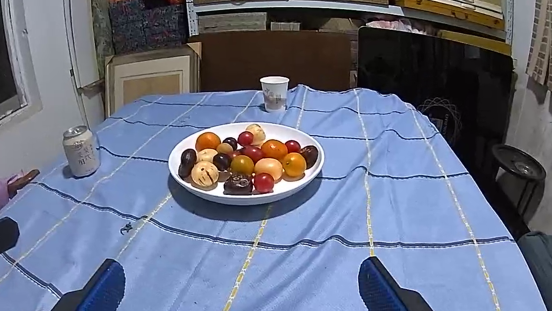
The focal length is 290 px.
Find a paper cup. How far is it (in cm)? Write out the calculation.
Pixel: (274, 86)
Edge pixels: (274, 76), (274, 111)
Size in pixels = 111 - 76 = 35 px
True size ~ 8.9 cm
Depth = focal length * true size / size in pixels = 290 * 8.9 / 35 = 73.7 cm
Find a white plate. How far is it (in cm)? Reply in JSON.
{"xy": [213, 194], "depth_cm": 38.7}
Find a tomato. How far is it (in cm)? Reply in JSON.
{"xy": [295, 164], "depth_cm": 44.6}
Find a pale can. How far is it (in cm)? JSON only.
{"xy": [80, 140], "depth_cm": 49.3}
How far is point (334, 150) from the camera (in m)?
0.553
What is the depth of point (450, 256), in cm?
29.3
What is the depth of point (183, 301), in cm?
28.7
